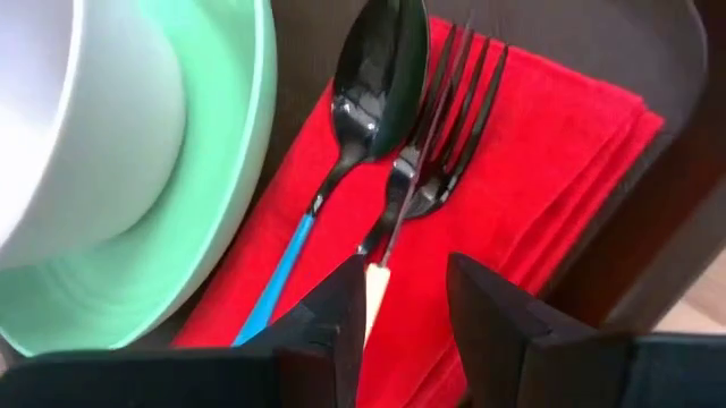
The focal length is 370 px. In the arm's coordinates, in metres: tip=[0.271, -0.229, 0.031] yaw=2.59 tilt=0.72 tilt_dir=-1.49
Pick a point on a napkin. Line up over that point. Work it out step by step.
Napkin: pixel (571, 129)
Where the gripper would land: (433, 271)
Offset right in the image ≈ 0.048 m
Offset up in the image ≈ 0.044 m
Image right, in the arm's axes = (cos(yaw), sin(yaw)) = (cos(2.59), sin(2.59)) = (-0.852, 0.524)
Image up, in the arm's axes = (-sin(yaw), cos(yaw)) = (-0.524, -0.852)
Move = offset right * image right + offset up * image up = 0.048 * (-0.852, 0.524) + 0.044 * (-0.524, -0.852) = (-0.064, -0.012) m
Goal = tip + move = (0.271, -0.229) + (-0.064, -0.012) = (0.207, -0.241) m
Length of the move = sqrt((-0.064)^2 + (-0.012)^2) = 0.065 m
Lined up before moving (within 0.02 m)? 0.065 >= 0.02, so no
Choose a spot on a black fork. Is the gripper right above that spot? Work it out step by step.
Black fork: pixel (447, 163)
Where the gripper would land: (433, 271)
Offset right in the image ≈ 0.008 m
Offset up in the image ≈ 0.039 m
Image right, in the arm's axes = (cos(yaw), sin(yaw)) = (cos(2.59), sin(2.59)) = (-0.852, 0.524)
Image up, in the arm's axes = (-sin(yaw), cos(yaw)) = (-0.524, -0.852)
Move = offset right * image right + offset up * image up = 0.008 * (-0.852, 0.524) + 0.039 * (-0.524, -0.852) = (-0.027, -0.029) m
Goal = tip + move = (0.271, -0.229) + (-0.027, -0.029) = (0.244, -0.258) m
Length of the move = sqrt((-0.027)^2 + (-0.029)^2) = 0.040 m
Lined up (within 0.02 m)? 0.040 >= 0.02, so no
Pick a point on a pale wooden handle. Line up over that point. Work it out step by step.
Pale wooden handle: pixel (377, 273)
Where the gripper would land: (433, 271)
Offset right in the image ≈ -0.021 m
Offset up in the image ≈ -0.001 m
Image right, in the arm's axes = (cos(yaw), sin(yaw)) = (cos(2.59), sin(2.59)) = (-0.852, 0.524)
Image up, in the arm's axes = (-sin(yaw), cos(yaw)) = (-0.524, -0.852)
Move = offset right * image right + offset up * image up = -0.021 * (-0.852, 0.524) + (-0.001) * (-0.524, -0.852) = (0.018, -0.010) m
Goal = tip + move = (0.271, -0.229) + (0.018, -0.010) = (0.289, -0.239) m
Length of the move = sqrt(0.018^2 + (-0.010)^2) = 0.021 m
Lined up before moving (within 0.02 m)? 0.021 >= 0.02, so no
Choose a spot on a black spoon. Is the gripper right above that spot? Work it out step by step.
Black spoon: pixel (379, 79)
Where the gripper would land: (433, 271)
Offset right in the image ≈ -0.012 m
Offset up in the image ≈ 0.069 m
Image right, in the arm's axes = (cos(yaw), sin(yaw)) = (cos(2.59), sin(2.59)) = (-0.852, 0.524)
Image up, in the arm's axes = (-sin(yaw), cos(yaw)) = (-0.524, -0.852)
Move = offset right * image right + offset up * image up = -0.012 * (-0.852, 0.524) + 0.069 * (-0.524, -0.852) = (-0.026, -0.065) m
Goal = tip + move = (0.271, -0.229) + (-0.026, -0.065) = (0.245, -0.294) m
Length of the move = sqrt((-0.026)^2 + (-0.065)^2) = 0.070 m
Lined up (within 0.02 m)? 0.070 >= 0.02, so no
